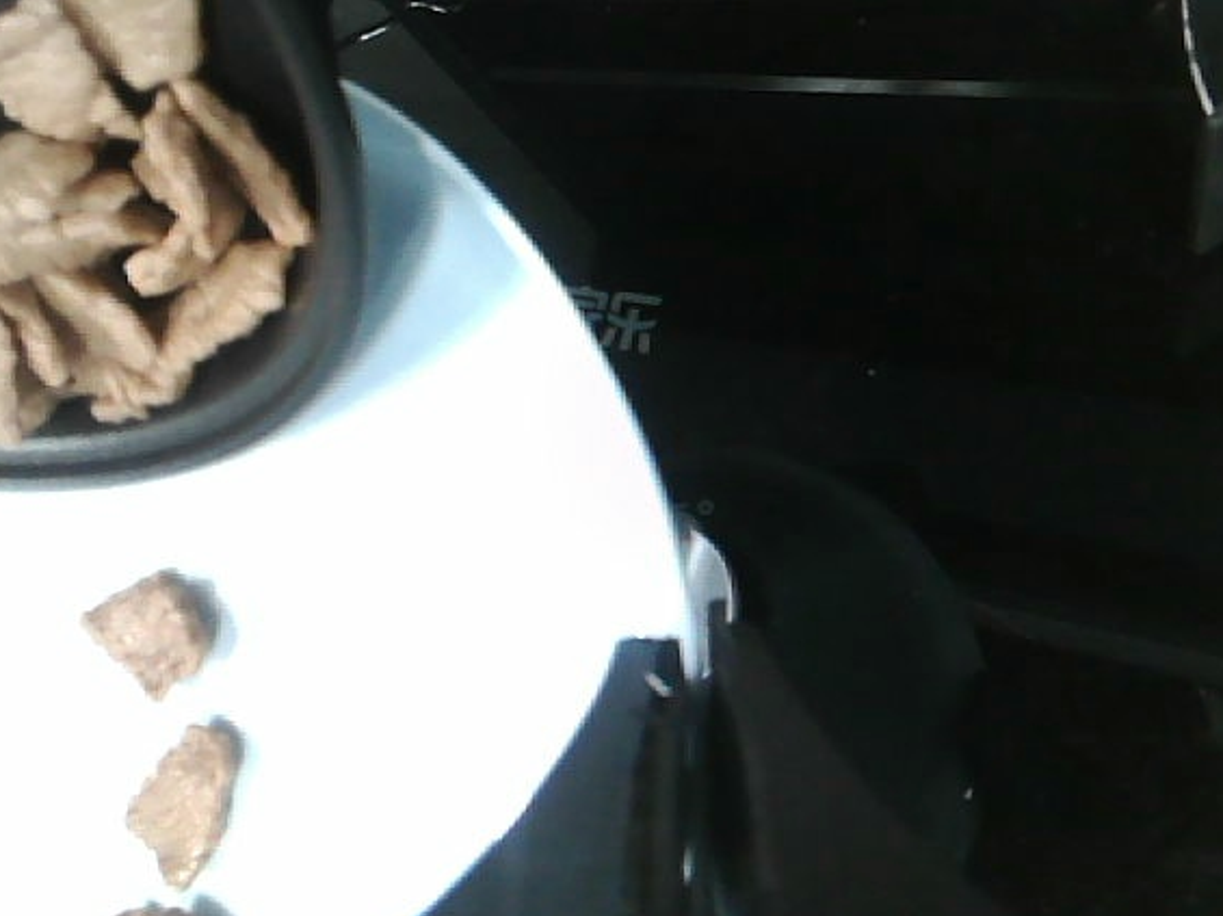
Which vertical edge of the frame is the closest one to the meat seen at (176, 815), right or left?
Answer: Left
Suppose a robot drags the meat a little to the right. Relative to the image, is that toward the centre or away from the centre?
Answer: Toward the centre
